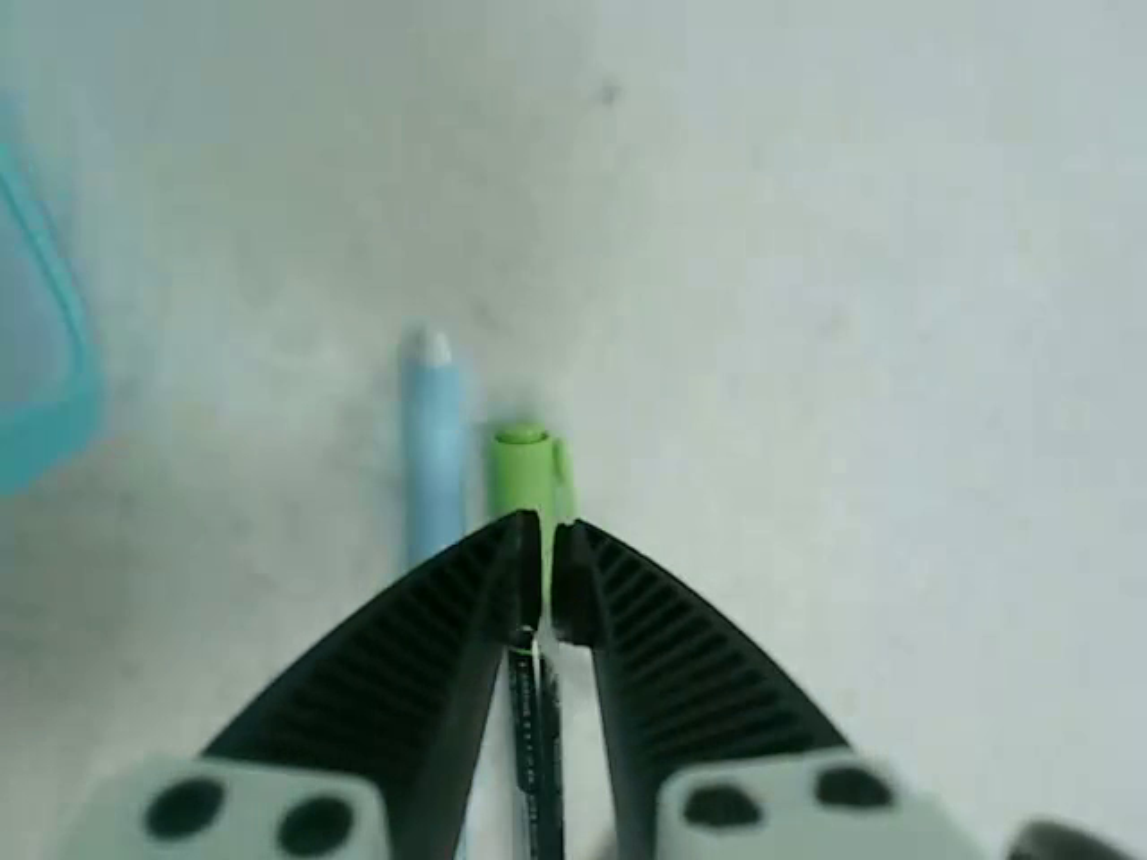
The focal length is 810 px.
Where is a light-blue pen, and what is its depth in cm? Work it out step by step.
Position in the image: (432, 457)
Opposite edges: (403, 448), (464, 446)
Size in the image = sqrt((464 - 403)^2 + (448 - 446)^2) = 61 px
Real size: about 1.2 cm
Distance from the camera = focal length * real size / size in the image = 810 * 1.2 / 61 = 15.9 cm
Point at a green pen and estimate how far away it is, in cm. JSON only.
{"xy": [522, 463], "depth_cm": 15.1}
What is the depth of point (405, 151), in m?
0.14
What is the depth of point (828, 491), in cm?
16.6
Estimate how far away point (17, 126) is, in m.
0.14
